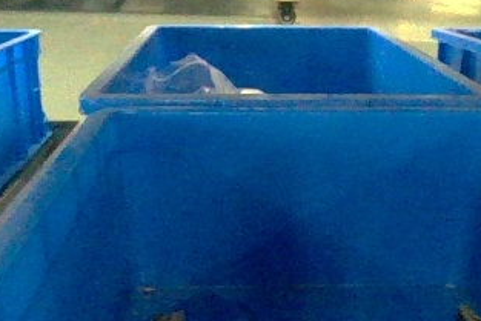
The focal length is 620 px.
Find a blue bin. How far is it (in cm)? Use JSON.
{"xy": [305, 66], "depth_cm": 93.7}
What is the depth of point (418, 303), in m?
0.50
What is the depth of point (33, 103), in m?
0.87
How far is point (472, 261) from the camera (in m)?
0.50
